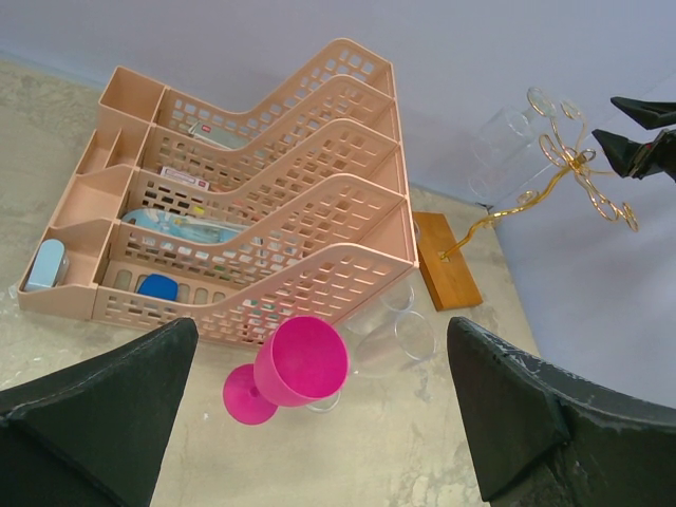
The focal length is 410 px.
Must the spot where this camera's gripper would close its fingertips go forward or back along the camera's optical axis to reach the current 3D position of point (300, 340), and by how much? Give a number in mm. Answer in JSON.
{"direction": "forward", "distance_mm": 288}

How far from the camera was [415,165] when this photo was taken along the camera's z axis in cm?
91.6

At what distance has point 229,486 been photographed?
1.490 feet

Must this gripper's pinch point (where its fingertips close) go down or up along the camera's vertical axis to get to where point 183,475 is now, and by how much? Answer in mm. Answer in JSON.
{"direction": "down", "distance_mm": 210}

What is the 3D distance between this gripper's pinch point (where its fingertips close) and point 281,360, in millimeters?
322

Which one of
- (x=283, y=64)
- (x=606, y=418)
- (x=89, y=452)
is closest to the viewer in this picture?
(x=606, y=418)

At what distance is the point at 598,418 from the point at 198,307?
0.422 m

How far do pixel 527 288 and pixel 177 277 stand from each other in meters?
0.768

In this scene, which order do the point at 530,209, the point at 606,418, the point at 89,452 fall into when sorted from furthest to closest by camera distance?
the point at 530,209
the point at 89,452
the point at 606,418

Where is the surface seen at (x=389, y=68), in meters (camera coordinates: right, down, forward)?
(0.061, -0.251, 0.544)

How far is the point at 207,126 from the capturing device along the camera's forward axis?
0.618 m

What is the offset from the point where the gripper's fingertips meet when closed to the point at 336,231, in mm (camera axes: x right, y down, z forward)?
(0, -53, 314)

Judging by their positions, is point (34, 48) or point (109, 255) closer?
point (109, 255)

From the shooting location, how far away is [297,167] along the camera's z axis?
48.5 cm

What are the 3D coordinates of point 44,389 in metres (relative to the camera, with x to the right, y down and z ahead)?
(-0.060, 0.026, 0.081)

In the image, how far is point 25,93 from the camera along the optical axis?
55.4 centimetres

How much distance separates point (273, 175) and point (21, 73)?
40.2 cm

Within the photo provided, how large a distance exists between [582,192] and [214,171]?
2.513 feet

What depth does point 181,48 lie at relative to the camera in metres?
0.615

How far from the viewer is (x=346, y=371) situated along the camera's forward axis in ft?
1.345

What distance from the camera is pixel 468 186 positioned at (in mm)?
1005

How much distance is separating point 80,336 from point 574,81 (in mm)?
903

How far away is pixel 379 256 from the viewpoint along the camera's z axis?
1.173 feet

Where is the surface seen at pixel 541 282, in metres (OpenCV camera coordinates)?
(0.451, 0.058, 0.930)

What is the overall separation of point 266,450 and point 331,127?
1.261 feet

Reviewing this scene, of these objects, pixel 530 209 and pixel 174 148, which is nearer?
pixel 174 148

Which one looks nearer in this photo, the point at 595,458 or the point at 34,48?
the point at 595,458
